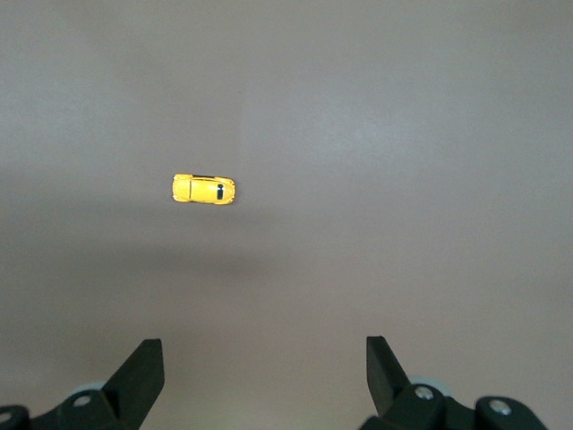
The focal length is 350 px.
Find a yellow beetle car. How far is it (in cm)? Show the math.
Pixel: (200, 188)
Edge pixels: (172, 187), (234, 190)
Apparent size = √((234 - 172)² + (190 - 187)²) = 62 px
Real size ≈ 10.2 cm
Distance = focal length × real size / apparent size = 350 × 10.2 / 62 = 57.6 cm
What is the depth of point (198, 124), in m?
0.59
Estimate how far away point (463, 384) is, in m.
0.66
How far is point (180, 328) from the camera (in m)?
0.64
